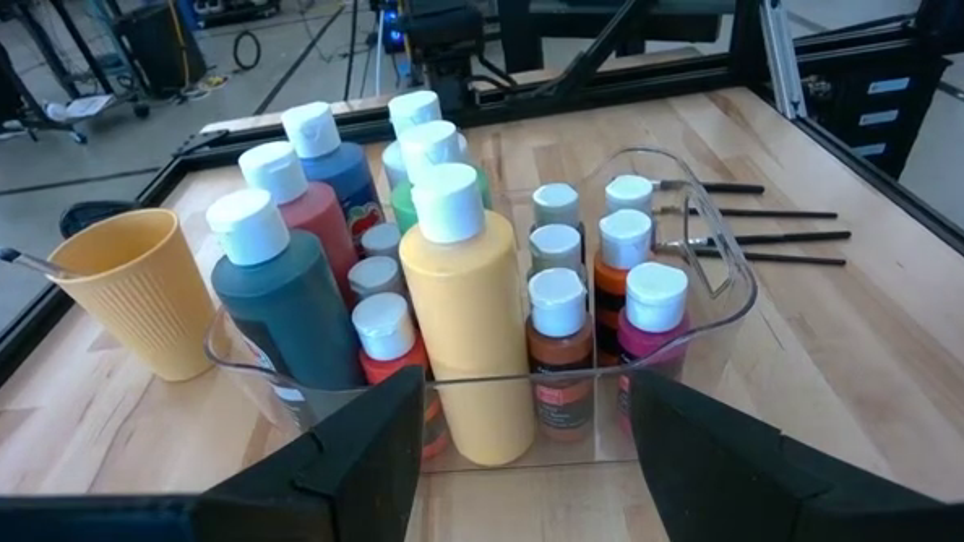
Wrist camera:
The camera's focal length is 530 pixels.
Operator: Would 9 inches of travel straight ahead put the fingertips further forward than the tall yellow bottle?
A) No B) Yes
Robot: B
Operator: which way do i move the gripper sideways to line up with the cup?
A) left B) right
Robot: A
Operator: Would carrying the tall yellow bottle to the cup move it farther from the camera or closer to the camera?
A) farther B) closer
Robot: A
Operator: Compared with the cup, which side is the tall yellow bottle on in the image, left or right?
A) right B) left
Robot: A
